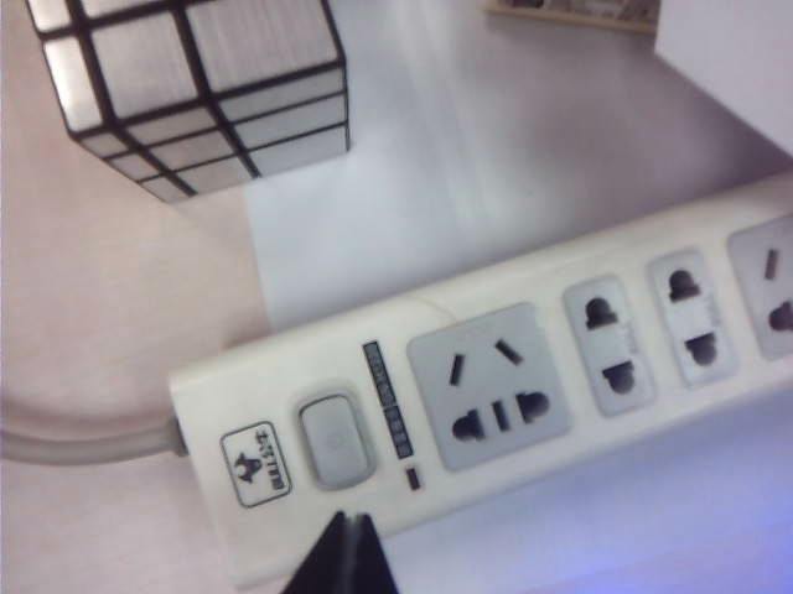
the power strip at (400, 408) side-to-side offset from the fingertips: 0.7 centimetres to the right
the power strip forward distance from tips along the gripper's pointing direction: 4.2 centimetres
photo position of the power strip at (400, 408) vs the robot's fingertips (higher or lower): higher
